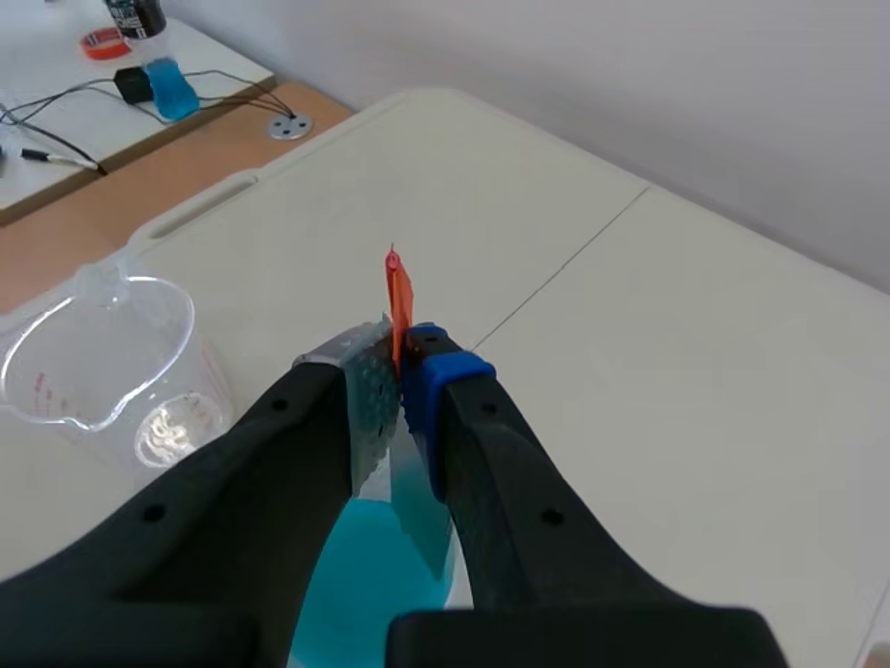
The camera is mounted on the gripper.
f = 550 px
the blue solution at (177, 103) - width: 56 millimeters.
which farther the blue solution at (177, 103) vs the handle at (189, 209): The blue solution.
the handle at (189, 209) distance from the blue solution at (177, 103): 557 millimeters.
